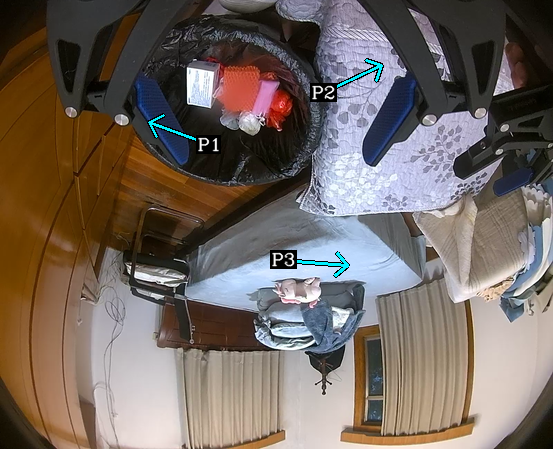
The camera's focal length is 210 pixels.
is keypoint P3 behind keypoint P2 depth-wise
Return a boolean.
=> True
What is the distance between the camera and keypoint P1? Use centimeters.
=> I'd estimate 7.4 cm.
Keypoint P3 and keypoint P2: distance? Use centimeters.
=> Approximately 101.9 cm.
